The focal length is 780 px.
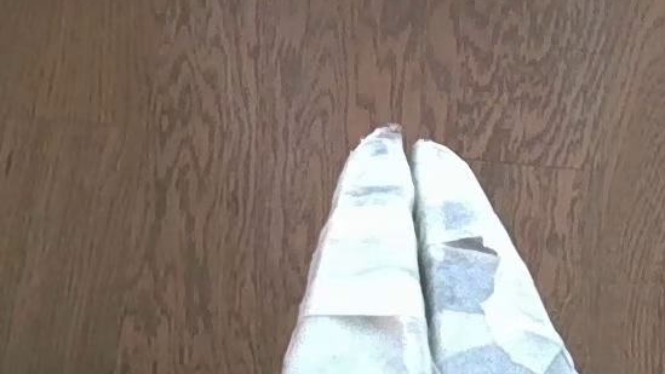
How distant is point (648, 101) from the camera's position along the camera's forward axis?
66.5cm

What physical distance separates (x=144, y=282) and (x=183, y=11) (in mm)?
237

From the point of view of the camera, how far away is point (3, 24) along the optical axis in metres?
0.68

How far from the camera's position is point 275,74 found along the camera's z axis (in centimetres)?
66.9

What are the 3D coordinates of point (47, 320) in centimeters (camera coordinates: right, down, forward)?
(-22.8, 10.7, 62.5)

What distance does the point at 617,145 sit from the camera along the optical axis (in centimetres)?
65.6

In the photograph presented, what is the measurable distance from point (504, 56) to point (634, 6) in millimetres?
124

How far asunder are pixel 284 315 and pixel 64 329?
0.18 m

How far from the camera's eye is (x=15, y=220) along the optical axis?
2.108 feet

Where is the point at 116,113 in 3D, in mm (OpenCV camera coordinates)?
(-182, -62, 663)

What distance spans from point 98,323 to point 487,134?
354mm

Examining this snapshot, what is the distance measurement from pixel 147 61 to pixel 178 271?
0.604 ft

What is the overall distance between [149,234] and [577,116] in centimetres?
37.0

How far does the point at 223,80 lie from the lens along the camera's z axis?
0.67m

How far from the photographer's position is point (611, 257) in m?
0.64

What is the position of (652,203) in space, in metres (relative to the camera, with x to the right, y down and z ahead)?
(0.265, 0.014, 0.646)

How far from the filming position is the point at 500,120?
0.66 meters

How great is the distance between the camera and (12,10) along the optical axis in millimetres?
683
